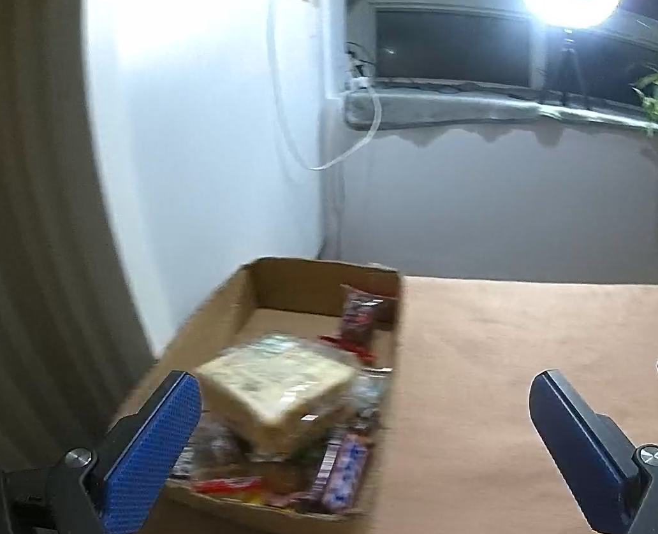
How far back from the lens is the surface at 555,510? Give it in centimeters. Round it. 19 cm.
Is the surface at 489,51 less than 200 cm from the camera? Yes.
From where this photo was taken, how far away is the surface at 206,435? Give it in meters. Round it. 0.25 m.
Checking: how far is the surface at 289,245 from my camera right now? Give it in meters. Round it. 0.63 m.
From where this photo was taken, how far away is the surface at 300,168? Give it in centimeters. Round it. 68 cm.
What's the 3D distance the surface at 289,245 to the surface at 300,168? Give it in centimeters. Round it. 15 cm.
